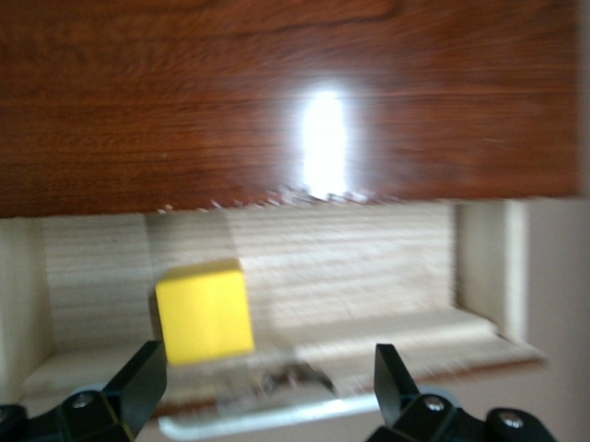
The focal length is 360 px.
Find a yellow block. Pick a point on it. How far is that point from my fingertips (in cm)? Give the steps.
Where the fingertips would meet: pixel (273, 352), depth ~ 16.4 cm
Yellow block: pixel (201, 296), depth ~ 20.9 cm
Forward = object depth - fingertip depth = 20.9 - 16.4 = 4.5 cm
Right of the fingertips ~ -4.5 cm
Down from the fingertips ~ -1.6 cm
Straight-line distance = sqrt(forward**2 + right**2 + down**2) = sqrt(4.5**2 + (-4.5)**2 + (-1.6)**2) = 6.6 cm
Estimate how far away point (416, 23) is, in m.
0.180
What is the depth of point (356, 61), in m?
0.176
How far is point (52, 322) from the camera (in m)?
0.236
